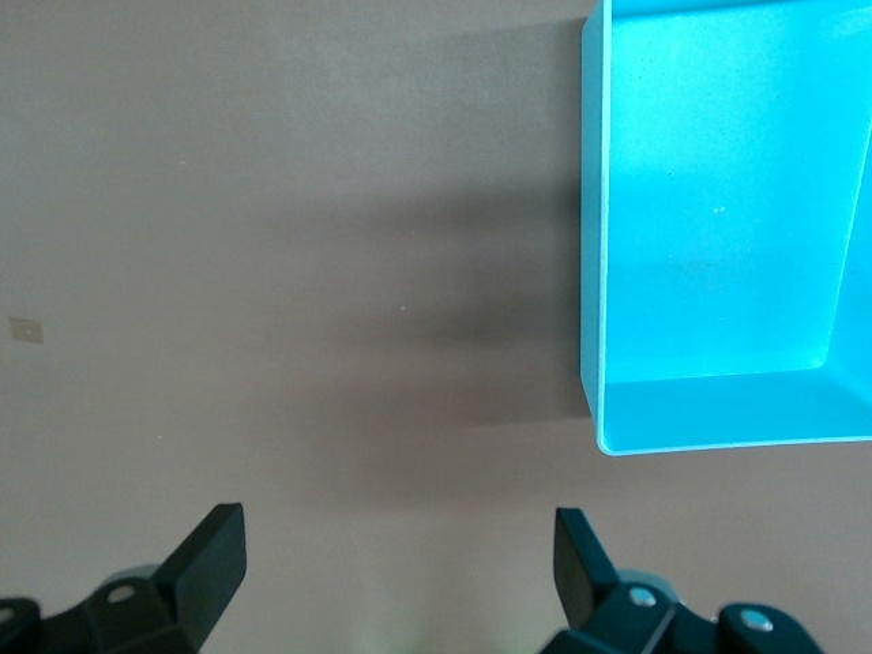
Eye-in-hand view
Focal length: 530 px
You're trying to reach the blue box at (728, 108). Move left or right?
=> right
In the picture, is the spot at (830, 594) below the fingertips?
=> yes
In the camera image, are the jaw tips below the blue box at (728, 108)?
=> yes
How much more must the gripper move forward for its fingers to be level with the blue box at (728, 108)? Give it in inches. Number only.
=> 10.4
